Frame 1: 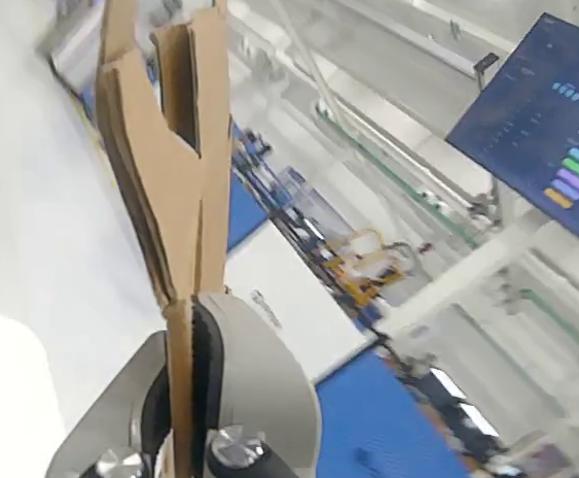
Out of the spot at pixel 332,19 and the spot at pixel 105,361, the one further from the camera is the spot at pixel 332,19.
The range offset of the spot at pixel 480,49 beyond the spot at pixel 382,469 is 217 centimeters.
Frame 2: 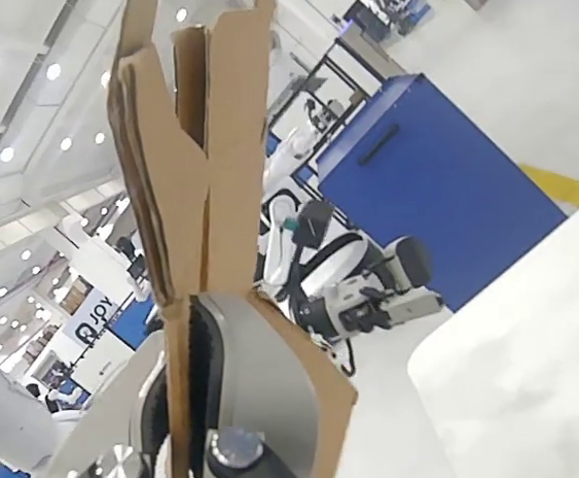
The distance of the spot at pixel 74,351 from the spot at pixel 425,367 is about 551 centimeters.
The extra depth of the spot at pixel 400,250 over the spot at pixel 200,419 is 49 centimeters.
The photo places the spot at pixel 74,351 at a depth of 545 centimeters.
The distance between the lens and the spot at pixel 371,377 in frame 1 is 344 centimeters.
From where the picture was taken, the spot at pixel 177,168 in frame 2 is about 11 centimeters away.
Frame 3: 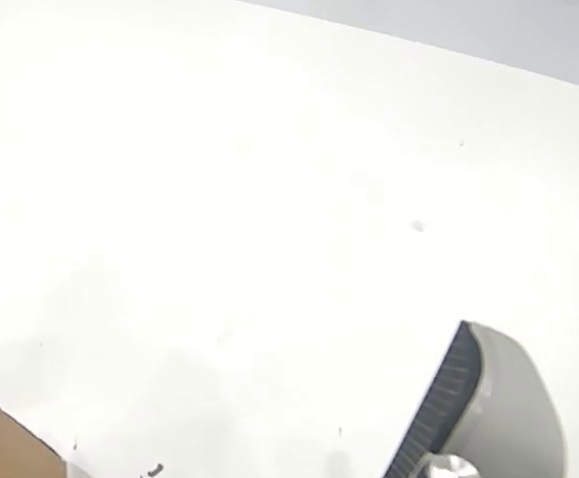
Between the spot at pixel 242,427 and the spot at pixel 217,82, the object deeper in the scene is the spot at pixel 217,82.
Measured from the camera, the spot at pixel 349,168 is 36 centimeters away.
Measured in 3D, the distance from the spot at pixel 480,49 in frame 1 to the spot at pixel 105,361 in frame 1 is 435 centimeters.
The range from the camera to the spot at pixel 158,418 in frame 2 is 10 centimeters.
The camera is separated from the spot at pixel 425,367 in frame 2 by 74 centimeters.
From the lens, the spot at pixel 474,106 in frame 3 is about 41 centimeters away.
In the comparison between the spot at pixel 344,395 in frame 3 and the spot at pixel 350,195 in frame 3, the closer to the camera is the spot at pixel 344,395 in frame 3.
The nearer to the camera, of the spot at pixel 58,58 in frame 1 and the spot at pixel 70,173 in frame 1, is the spot at pixel 70,173 in frame 1.
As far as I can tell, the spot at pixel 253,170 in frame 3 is 36 centimeters from the camera.
